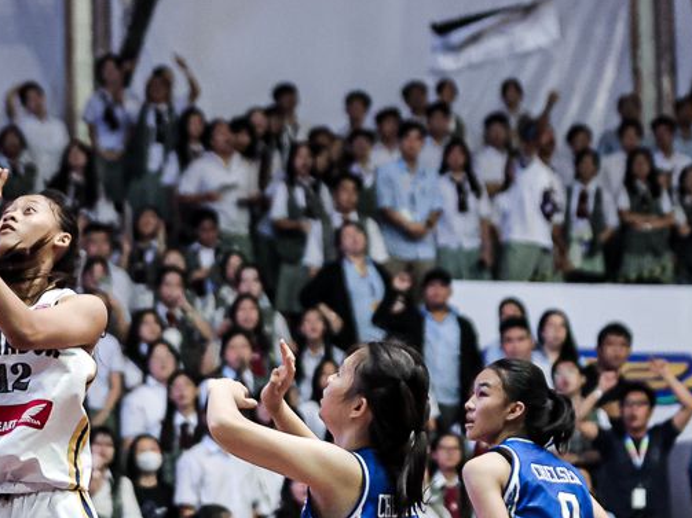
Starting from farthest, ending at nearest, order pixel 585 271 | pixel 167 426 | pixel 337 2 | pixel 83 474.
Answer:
pixel 337 2 → pixel 585 271 → pixel 167 426 → pixel 83 474

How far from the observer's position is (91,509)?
6.76 meters

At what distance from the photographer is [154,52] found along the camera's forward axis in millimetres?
21996

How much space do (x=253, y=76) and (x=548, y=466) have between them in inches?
585

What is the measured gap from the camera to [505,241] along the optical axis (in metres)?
18.8

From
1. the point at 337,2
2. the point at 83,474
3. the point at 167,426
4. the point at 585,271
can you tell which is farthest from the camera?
the point at 337,2

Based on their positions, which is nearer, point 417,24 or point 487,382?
point 487,382

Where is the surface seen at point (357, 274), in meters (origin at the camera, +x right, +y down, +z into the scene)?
(0.08, 0.12, 17.01)

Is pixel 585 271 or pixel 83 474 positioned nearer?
pixel 83 474

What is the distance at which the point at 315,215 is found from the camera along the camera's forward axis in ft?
59.6

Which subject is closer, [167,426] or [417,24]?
[167,426]

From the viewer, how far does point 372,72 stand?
22708 mm

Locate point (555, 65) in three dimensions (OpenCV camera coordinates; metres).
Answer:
(2.14, -1.99, 23.36)

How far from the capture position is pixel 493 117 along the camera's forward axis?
20.4 metres

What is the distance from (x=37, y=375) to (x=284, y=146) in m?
12.6

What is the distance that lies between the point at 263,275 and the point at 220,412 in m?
12.2

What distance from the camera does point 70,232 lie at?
681cm

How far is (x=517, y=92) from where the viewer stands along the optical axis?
2118 centimetres

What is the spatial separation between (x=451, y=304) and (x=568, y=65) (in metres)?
7.45

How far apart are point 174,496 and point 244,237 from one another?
3634mm

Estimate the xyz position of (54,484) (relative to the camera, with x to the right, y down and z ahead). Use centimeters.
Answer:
(-87, 67, 659)

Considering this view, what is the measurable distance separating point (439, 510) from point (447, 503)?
0.37 metres

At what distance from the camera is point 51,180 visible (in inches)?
735
